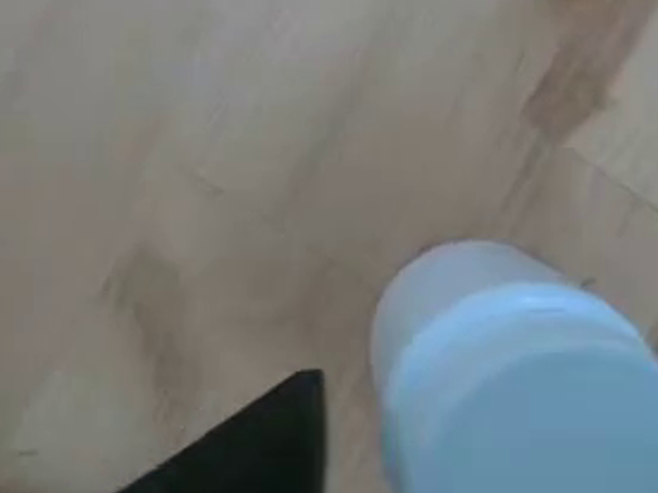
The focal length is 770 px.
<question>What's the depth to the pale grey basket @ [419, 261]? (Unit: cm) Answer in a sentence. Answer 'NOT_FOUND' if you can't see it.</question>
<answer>NOT_FOUND</answer>
<question>Find a white pill bottle. Give the pixel, then the depth in cm. Answer 'NOT_FOUND' if you can't see it.</question>
<answer>[547, 451], 8.1 cm</answer>
